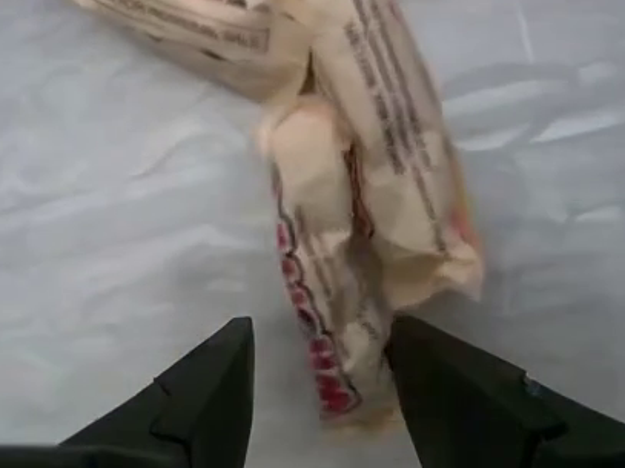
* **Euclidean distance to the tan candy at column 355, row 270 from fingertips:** 2 cm
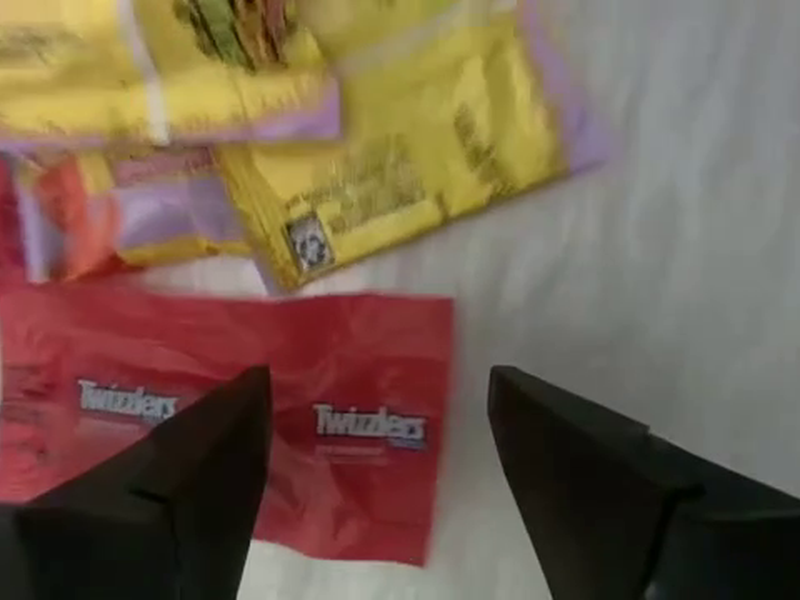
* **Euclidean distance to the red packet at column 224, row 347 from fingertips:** 4 cm
